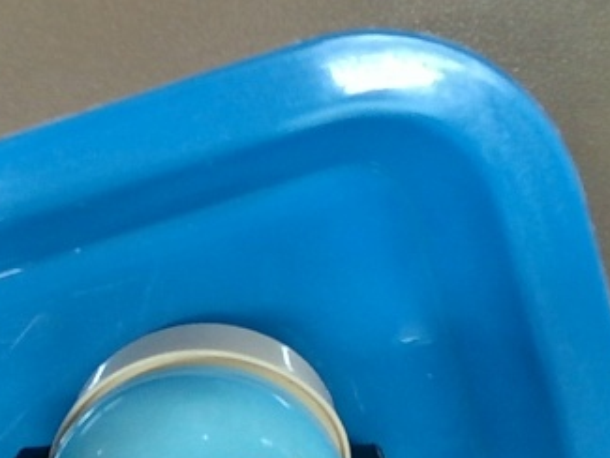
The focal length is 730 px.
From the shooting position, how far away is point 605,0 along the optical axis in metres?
0.15

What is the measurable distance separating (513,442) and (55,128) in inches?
4.17

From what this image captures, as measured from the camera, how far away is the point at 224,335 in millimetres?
146

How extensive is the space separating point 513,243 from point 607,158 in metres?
0.05

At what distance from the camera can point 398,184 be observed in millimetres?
148

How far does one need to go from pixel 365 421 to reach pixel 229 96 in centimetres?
8.0

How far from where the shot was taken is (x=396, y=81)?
11.9 cm

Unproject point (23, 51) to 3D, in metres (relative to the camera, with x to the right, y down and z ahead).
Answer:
(-0.060, -0.038, 0.149)

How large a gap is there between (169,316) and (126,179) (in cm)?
4.5

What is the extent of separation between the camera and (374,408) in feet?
0.52

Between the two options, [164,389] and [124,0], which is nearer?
[164,389]

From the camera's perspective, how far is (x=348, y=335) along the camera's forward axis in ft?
0.51

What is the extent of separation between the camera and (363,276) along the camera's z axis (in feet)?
0.50

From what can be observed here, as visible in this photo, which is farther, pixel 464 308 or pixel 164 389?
pixel 464 308

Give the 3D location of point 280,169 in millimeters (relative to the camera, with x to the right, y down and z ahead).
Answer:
(-5, -11, 141)

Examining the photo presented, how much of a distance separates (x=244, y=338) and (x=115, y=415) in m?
0.03

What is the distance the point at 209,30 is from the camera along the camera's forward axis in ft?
0.49

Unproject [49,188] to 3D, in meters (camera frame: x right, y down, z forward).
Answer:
(-0.042, -0.007, 0.115)

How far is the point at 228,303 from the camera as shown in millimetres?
154

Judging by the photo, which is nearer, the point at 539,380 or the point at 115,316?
the point at 539,380

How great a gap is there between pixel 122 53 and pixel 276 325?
6.6 cm
